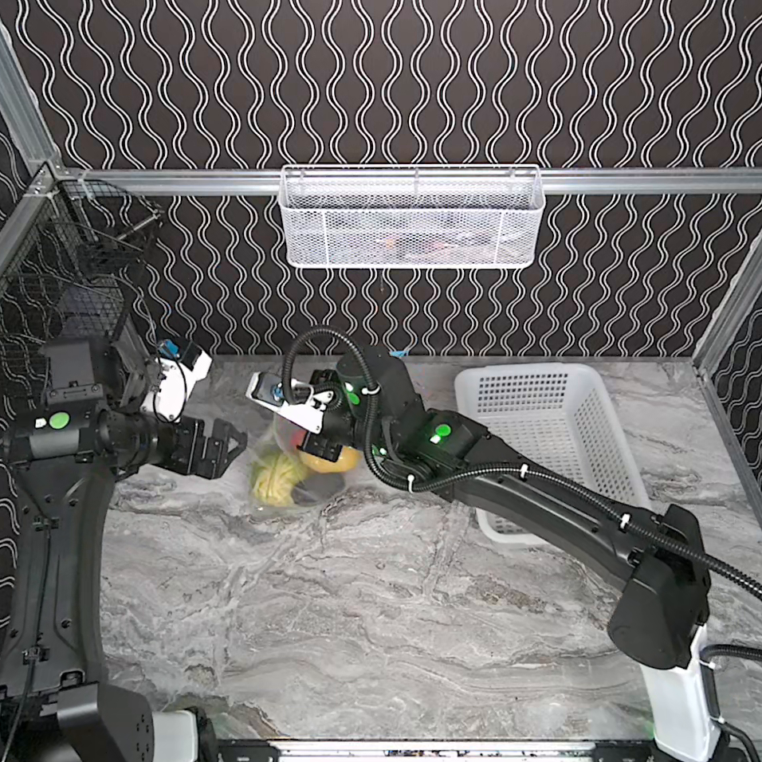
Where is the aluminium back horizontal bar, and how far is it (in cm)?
(67, 179), 92.7 cm
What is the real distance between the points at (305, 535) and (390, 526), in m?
0.14
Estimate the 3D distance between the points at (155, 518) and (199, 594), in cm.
16.7
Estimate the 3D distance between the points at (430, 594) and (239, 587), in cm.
29.6
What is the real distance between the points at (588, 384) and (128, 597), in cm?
84.7
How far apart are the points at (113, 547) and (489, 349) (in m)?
0.81
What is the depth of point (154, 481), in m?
1.04
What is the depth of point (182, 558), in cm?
95.6
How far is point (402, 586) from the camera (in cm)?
92.8
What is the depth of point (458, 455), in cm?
58.0
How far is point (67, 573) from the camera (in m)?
0.44
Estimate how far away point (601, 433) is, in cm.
102.4
